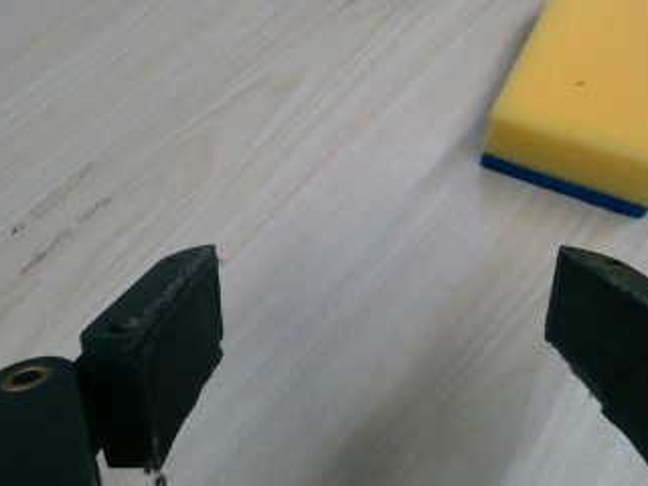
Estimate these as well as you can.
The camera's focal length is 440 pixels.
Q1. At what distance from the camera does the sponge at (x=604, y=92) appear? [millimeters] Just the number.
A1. 160

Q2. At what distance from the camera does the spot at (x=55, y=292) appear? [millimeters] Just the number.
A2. 204

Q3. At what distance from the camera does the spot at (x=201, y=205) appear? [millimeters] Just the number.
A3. 211

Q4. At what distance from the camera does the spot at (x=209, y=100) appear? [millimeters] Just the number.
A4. 242

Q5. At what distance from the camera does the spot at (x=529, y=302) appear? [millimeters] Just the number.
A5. 165

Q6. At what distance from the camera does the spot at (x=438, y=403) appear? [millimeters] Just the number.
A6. 155

